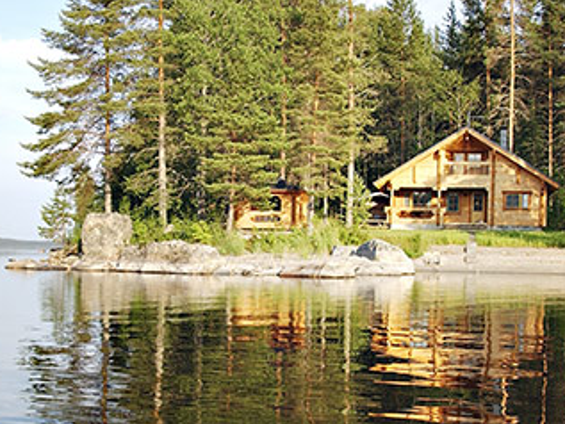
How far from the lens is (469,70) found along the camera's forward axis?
79.6 m

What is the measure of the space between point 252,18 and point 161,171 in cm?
1213

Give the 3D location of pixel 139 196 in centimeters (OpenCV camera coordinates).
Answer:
(-1037, -109, 6139)

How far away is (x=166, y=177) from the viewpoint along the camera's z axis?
2264 inches

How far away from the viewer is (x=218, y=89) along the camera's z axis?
185ft

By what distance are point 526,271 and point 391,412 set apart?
44.0 m

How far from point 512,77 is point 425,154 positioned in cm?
951

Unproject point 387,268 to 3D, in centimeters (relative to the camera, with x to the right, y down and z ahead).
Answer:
(559, 304, 4611)

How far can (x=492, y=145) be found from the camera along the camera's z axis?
6356 centimetres

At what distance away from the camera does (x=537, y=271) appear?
171 ft

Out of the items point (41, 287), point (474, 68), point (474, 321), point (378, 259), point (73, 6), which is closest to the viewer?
point (474, 321)

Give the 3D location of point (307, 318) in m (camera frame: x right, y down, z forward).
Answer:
(0.66, 2.85, 22.81)

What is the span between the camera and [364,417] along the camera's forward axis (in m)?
9.95

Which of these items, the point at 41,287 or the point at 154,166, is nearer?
the point at 41,287

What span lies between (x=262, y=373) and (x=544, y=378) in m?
4.29

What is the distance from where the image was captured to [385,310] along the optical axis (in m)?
25.2

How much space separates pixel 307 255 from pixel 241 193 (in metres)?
6.91

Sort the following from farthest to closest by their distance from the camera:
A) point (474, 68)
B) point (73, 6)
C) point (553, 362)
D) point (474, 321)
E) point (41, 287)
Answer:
1. point (474, 68)
2. point (73, 6)
3. point (41, 287)
4. point (474, 321)
5. point (553, 362)

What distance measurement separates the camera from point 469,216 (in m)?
68.1

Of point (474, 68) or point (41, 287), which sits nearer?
point (41, 287)

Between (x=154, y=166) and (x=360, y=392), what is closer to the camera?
(x=360, y=392)

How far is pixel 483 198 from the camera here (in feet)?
223

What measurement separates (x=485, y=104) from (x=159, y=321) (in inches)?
2506
